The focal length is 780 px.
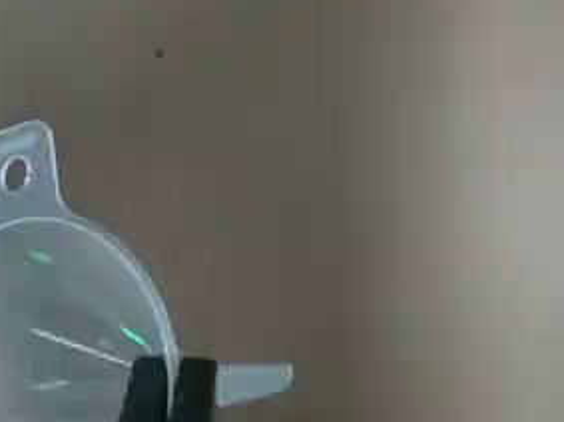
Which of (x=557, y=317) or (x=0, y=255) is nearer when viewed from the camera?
(x=0, y=255)

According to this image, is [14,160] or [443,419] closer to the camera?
[14,160]

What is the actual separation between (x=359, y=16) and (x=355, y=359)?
0.583 ft

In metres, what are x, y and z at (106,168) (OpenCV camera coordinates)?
(-0.083, -0.020, 0.358)

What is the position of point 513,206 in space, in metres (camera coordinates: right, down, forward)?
(0.124, -0.003, 0.430)

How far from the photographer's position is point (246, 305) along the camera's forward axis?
1.288 ft

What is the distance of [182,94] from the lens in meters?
0.36

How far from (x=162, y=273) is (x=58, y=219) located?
5.72 inches

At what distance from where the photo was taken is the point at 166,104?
1.185ft

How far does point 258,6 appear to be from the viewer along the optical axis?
36.6cm

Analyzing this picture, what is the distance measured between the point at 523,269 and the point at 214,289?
174 mm

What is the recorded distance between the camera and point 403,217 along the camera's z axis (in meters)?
0.41

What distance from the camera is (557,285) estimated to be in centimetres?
44.8

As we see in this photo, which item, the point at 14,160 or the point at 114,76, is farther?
the point at 114,76

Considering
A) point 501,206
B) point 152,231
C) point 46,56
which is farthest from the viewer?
point 501,206

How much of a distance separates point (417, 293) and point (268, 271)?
0.09 m

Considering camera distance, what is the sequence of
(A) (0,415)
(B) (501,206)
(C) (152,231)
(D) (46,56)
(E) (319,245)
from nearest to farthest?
(A) (0,415) < (D) (46,56) < (C) (152,231) < (E) (319,245) < (B) (501,206)

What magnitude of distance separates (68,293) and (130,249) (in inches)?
5.07

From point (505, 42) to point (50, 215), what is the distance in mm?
273

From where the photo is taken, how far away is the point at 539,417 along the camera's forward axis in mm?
461

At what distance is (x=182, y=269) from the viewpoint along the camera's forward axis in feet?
1.24

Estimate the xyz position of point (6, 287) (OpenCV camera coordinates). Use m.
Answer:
(-0.086, 0.024, 0.238)

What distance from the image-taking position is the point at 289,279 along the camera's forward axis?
398mm
